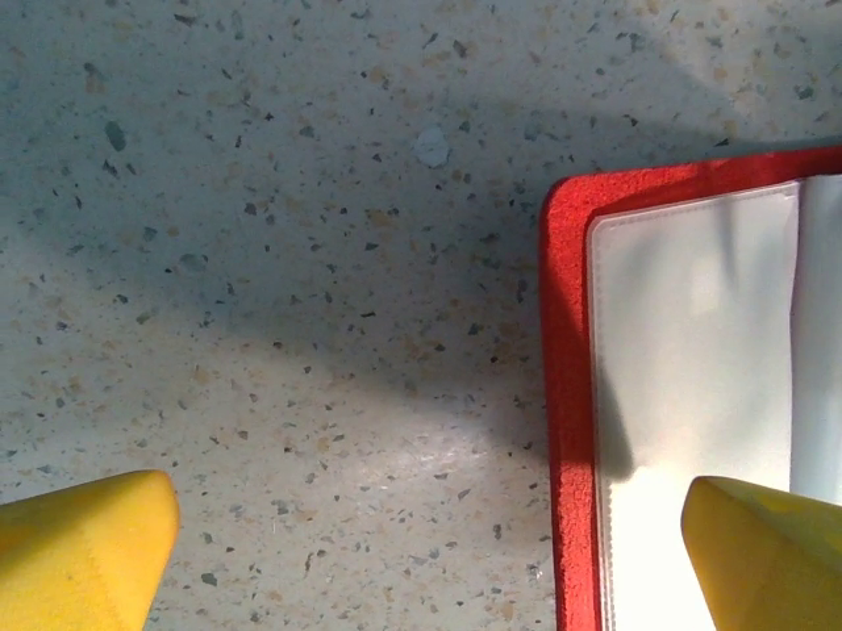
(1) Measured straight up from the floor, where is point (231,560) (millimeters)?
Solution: Its height is 0 millimetres.
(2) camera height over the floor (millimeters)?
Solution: It's 112 millimetres up.
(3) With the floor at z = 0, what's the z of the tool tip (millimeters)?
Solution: I'd estimate 29 millimetres.
